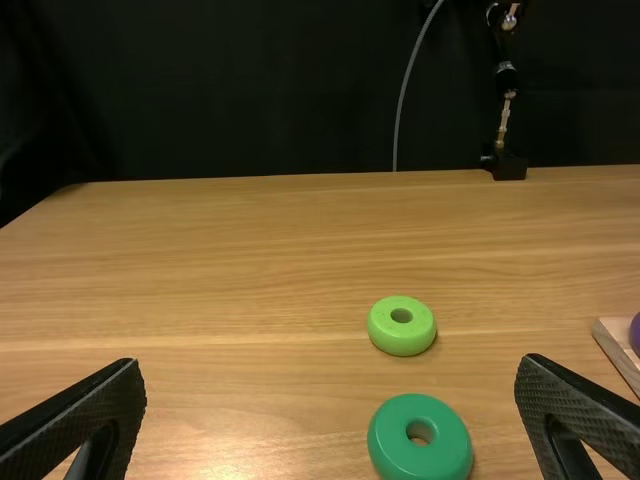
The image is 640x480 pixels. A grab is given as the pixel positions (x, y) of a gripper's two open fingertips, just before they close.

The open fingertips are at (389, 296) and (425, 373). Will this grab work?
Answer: Yes

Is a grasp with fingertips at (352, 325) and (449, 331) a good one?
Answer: Yes

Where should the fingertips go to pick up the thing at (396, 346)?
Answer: [[354, 325], [448, 337]]

